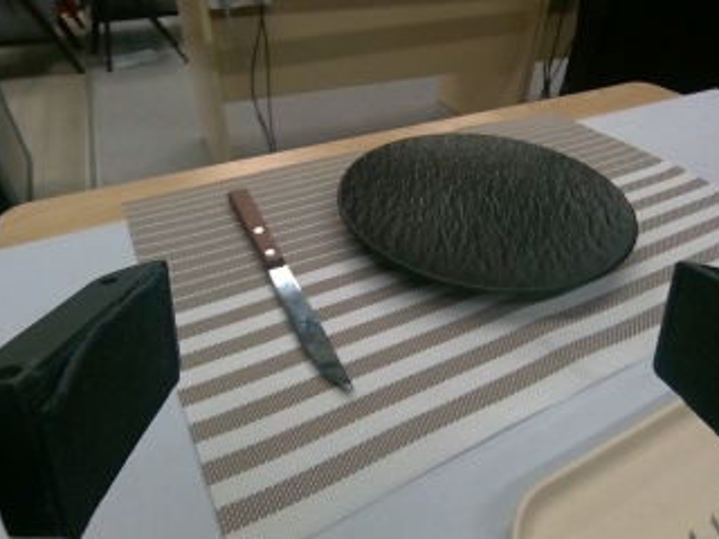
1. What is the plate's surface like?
It has a rippled, uneven texture.
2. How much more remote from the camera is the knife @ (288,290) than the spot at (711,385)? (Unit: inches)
8
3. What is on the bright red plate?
The plate is black, and it's empty.
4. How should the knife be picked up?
By its handle, avoiding the blade.
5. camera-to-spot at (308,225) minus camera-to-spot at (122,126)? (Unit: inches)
-71
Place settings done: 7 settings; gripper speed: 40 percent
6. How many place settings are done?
7 settings
